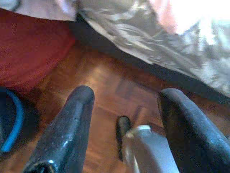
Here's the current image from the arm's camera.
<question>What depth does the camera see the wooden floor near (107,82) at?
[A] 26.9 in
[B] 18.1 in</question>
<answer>A</answer>
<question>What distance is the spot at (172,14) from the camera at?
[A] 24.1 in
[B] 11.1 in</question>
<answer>B</answer>
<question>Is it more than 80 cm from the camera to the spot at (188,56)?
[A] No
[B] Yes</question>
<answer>A</answer>
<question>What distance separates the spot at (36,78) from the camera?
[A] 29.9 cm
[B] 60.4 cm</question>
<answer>B</answer>
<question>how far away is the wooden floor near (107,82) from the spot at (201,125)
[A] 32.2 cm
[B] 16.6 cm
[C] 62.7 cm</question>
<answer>C</answer>
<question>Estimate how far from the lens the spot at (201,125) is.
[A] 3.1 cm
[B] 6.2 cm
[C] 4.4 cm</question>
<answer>B</answer>
